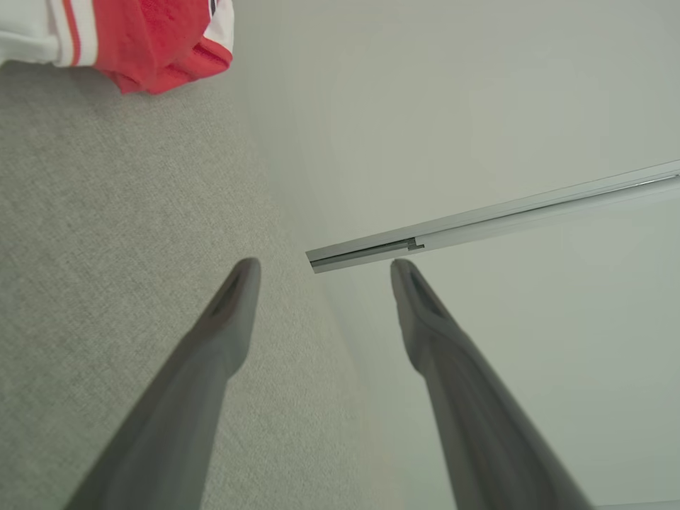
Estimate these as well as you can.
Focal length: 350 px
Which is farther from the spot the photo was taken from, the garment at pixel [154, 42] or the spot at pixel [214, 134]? the spot at pixel [214, 134]
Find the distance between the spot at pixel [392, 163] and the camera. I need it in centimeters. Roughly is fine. ~68 centimeters
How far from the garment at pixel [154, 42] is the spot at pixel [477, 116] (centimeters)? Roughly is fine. ~59 centimeters
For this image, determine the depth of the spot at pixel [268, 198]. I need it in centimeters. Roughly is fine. ~38 centimeters
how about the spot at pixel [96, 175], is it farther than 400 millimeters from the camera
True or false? false
